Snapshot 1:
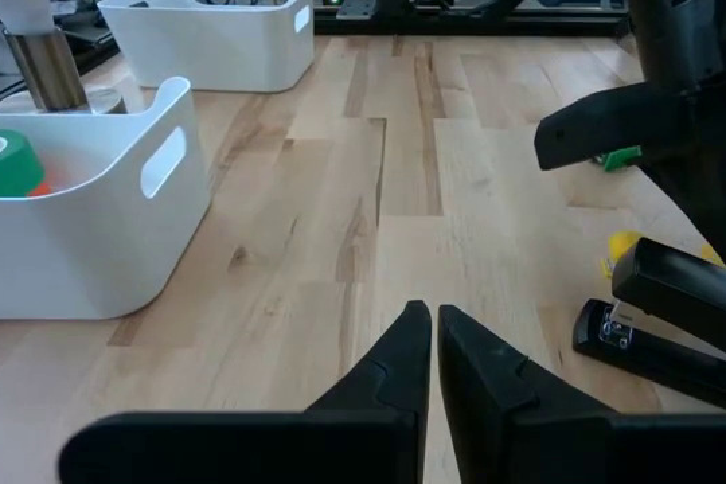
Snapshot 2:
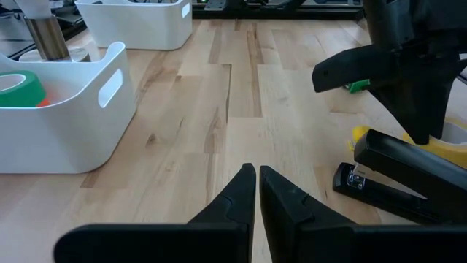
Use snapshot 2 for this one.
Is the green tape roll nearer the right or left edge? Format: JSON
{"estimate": "left"}
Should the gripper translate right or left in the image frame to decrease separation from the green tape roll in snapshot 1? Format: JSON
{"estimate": "left"}
